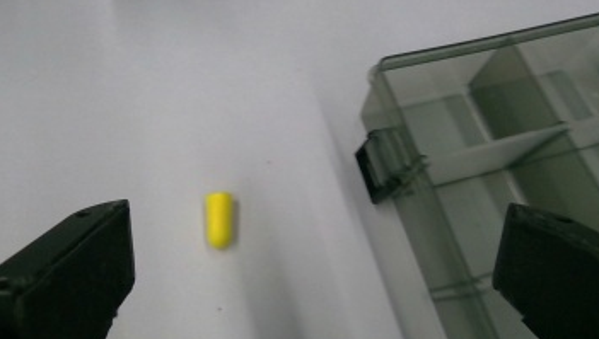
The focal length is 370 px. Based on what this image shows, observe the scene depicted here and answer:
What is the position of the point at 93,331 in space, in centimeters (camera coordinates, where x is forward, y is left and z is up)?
(6.9, 4.0, -3.2)

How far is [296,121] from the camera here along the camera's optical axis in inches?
7.78

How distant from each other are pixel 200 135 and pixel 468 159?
126mm

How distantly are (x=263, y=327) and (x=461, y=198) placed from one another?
0.113 m

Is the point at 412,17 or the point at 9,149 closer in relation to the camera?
the point at 9,149

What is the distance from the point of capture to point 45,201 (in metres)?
0.172

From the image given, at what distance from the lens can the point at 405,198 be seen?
6.51 inches

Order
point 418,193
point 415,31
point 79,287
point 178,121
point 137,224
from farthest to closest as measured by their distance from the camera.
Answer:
point 415,31
point 178,121
point 137,224
point 418,193
point 79,287

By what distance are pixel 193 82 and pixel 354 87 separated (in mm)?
89

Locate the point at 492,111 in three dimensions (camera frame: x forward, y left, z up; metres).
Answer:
(0.194, -0.097, 0.029)

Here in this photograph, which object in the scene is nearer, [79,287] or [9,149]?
[79,287]

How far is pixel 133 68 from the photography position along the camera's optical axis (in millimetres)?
205

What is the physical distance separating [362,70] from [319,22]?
0.041 m

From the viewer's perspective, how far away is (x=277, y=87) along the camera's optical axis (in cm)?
20.6

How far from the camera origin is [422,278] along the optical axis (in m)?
0.170

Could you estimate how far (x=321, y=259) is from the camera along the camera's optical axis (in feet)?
0.558

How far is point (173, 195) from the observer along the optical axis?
178mm

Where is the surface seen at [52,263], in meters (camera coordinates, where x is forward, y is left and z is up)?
(0.058, 0.041, -0.016)

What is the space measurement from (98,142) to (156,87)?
43 mm

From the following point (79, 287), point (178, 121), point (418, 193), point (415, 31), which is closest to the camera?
point (79, 287)

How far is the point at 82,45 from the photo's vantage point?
209 millimetres

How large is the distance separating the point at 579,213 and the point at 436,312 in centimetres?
7.1

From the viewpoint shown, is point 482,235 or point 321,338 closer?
point 321,338
